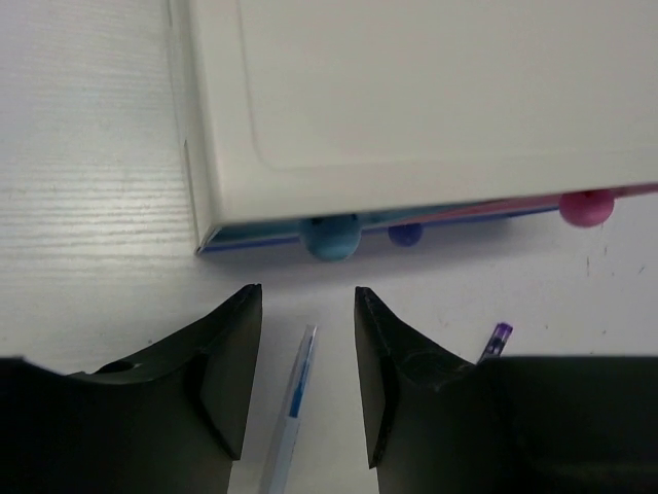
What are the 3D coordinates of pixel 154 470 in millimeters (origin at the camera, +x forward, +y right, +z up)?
(62, -26, -34)

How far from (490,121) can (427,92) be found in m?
0.02

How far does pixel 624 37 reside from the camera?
116mm

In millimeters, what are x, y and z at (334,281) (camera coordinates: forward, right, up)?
(252, 8, -19)

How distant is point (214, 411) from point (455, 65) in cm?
9.6

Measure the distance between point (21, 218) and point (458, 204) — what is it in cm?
21.0

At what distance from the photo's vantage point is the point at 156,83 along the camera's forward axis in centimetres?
22.4

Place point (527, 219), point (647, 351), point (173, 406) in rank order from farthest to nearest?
1. point (647, 351)
2. point (527, 219)
3. point (173, 406)

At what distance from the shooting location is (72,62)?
0.21 m

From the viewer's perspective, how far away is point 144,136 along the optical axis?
221mm

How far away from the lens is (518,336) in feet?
0.97

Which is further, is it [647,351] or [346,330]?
[647,351]

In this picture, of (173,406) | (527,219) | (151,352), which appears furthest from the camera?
(527,219)

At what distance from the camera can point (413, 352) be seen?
0.09 meters

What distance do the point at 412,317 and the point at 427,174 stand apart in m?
0.19

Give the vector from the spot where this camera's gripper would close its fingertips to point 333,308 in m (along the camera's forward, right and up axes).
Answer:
(0.102, 0.013, -0.019)

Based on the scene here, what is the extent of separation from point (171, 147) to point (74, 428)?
0.21m

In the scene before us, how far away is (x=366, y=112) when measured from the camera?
0.09m

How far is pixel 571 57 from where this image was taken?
109mm

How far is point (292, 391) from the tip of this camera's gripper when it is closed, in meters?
0.11

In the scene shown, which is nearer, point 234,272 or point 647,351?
point 234,272

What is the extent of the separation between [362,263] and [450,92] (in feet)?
0.56

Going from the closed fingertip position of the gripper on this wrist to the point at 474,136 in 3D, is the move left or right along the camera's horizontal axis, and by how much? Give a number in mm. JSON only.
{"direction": "right", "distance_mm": 42}

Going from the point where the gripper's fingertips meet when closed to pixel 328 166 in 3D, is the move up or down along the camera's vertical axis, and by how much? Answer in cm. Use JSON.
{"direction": "up", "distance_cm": 3.4}

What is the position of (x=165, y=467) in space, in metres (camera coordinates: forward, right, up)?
(0.066, -0.026, -0.036)

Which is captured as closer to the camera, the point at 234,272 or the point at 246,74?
the point at 246,74

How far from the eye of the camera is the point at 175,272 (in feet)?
0.73
